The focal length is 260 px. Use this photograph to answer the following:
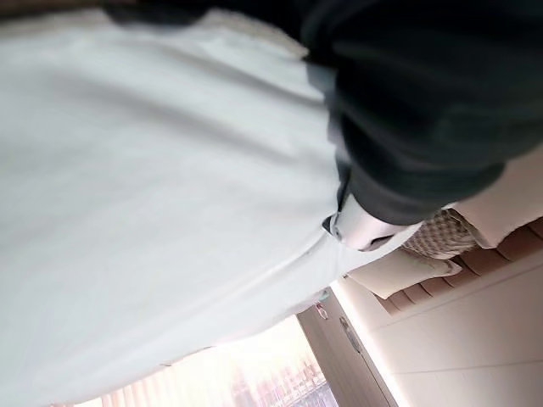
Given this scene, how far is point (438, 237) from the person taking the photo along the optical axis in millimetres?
1012
